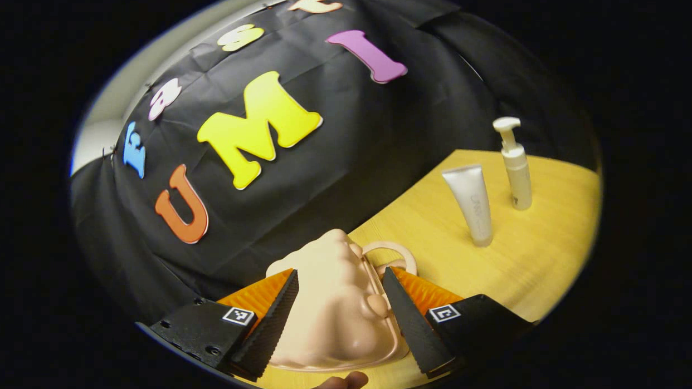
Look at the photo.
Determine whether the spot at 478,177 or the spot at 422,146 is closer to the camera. The spot at 478,177
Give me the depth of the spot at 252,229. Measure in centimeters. 52.6 centimetres
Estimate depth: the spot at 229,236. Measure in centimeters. 52.4 centimetres
